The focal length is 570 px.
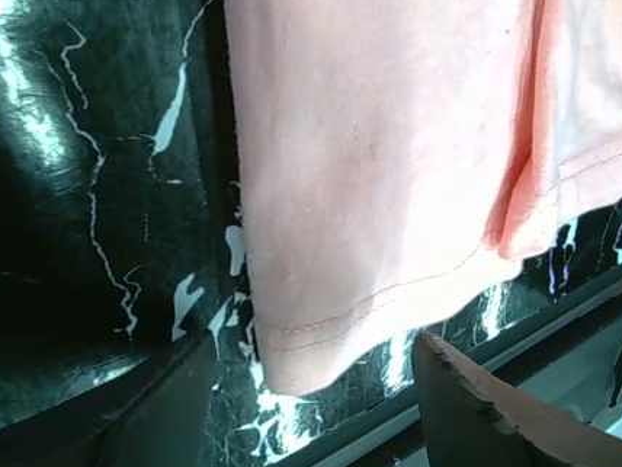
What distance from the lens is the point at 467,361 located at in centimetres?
12.0

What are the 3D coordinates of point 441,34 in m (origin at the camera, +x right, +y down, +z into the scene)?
(0.031, -0.048, 0.139)

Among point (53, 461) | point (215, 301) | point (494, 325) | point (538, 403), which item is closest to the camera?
point (53, 461)

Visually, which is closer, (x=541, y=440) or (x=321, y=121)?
(x=541, y=440)

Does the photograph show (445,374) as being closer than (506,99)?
Yes

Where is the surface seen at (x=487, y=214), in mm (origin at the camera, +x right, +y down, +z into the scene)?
(55, -6, 177)

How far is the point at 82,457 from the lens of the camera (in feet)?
0.227

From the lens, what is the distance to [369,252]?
15.1 centimetres

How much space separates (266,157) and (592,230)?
0.196 m

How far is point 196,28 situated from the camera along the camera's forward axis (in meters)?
0.118

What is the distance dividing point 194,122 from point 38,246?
4.1 cm

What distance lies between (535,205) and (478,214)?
0.020 metres

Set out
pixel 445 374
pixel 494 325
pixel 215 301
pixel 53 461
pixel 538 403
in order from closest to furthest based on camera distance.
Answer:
pixel 53 461
pixel 538 403
pixel 445 374
pixel 215 301
pixel 494 325

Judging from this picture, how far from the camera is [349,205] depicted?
14.1 centimetres

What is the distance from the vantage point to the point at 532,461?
0.233 feet

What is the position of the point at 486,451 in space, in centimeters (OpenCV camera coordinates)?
(2.8, 3.5, 8.8)

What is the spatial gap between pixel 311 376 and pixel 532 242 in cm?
8.6

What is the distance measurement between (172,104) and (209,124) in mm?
10

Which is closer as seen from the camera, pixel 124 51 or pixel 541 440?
pixel 541 440

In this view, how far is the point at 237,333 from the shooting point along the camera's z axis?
156 mm

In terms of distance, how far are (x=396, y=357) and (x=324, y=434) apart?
0.126 feet

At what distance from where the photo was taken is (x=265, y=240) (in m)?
0.136

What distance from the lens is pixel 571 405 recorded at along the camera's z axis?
334 mm
